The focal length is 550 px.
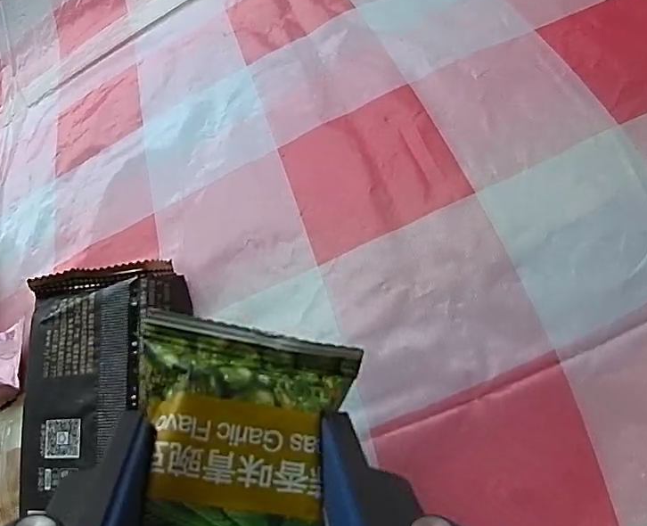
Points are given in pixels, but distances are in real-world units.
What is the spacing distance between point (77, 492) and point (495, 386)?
10.7 centimetres

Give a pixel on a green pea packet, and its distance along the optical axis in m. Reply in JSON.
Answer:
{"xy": [242, 472], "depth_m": 0.111}

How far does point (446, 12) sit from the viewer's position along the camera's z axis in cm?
20.5

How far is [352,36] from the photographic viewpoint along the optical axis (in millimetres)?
217

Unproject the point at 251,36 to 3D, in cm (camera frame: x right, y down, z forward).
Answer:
(-3.1, -10.7, 24.2)

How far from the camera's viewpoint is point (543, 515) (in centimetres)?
12.2

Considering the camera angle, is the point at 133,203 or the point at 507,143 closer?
the point at 507,143

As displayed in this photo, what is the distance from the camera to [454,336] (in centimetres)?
15.1

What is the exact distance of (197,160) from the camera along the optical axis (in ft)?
0.714

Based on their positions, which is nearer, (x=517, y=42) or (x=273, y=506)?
(x=273, y=506)

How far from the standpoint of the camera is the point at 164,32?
271 millimetres

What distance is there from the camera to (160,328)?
123 mm

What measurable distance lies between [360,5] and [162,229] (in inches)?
5.12

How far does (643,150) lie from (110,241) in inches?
8.06

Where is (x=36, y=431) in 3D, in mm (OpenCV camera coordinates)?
(-92, 55, 154)

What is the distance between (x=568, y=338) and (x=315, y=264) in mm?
82

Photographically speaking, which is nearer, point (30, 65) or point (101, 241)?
point (101, 241)

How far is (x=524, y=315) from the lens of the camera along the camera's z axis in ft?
0.481
